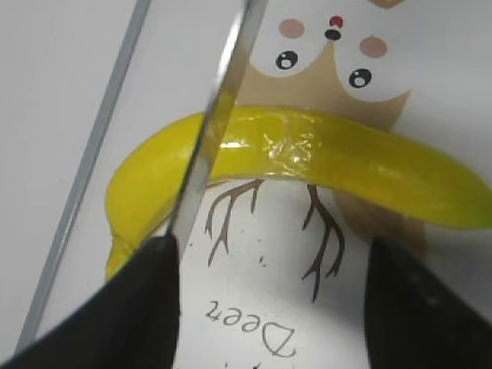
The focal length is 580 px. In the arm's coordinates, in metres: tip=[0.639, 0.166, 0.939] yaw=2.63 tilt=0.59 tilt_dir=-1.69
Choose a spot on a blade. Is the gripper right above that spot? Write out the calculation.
Blade: at (247, 21)
Spot straight below the gripper: (348, 258)
Error right in the picture ≈ -0.048 m
Error up in the picture ≈ 0.116 m
Picture right, in the arm's axes = (cos(yaw), sin(yaw)) = (cos(2.63), sin(2.63)) = (-0.872, 0.490)
Picture up, in the arm's axes = (-sin(yaw), cos(yaw)) = (-0.490, -0.872)
Move = error right * picture right + error up * picture up = -0.048 * (-0.872, 0.490) + 0.116 * (-0.490, -0.872) = (-0.015, -0.125) m
Goal = tip + move = (0.639, 0.166) + (-0.015, -0.125) = (0.624, 0.041) m
Length of the move = sqrt((-0.015)^2 + (-0.125)^2) = 0.126 m
Lined up (within 0.02 m)? 0.126 >= 0.02, so no
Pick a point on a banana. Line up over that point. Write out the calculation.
Banana: at (331, 151)
Spot straight below the gripper: (348, 258)
Error right in the picture ≈ -0.004 m
Error up in the picture ≈ 0.046 m
Picture right, in the arm's axes = (cos(yaw), sin(yaw)) = (cos(2.63), sin(2.63)) = (-0.872, 0.490)
Picture up, in the arm's axes = (-sin(yaw), cos(yaw)) = (-0.490, -0.872)
Move = error right * picture right + error up * picture up = -0.004 * (-0.872, 0.490) + 0.046 * (-0.490, -0.872) = (-0.019, -0.042) m
Goal = tip + move = (0.639, 0.166) + (-0.019, -0.042) = (0.620, 0.124) m
Length of the move = sqrt((-0.019)^2 + (-0.042)^2) = 0.046 m
Already lined up (within 0.02 m)? 0.046 >= 0.02, so no
